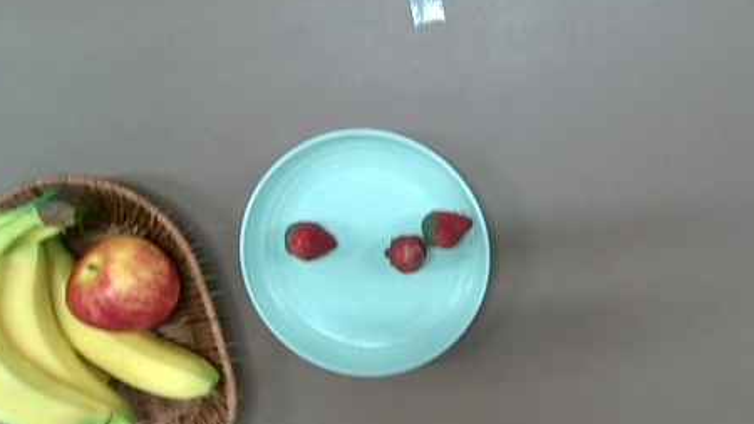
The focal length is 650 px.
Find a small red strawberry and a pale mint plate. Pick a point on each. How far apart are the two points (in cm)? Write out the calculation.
Small red strawberry: at (404, 253), depth ≈ 49.7 cm
Pale mint plate: at (346, 312), depth ≈ 53.9 cm
Gap in the image plane ≈ 7.3 cm
Depth gap = 53.9 − 49.7 = 4.2 cm
Distance = √(gap in the image plane² + depth gap²) = √(7.3² + 4.2²) = 8.4 cm
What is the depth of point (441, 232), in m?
0.496
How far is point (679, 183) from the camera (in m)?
0.510
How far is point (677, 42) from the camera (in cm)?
48.9
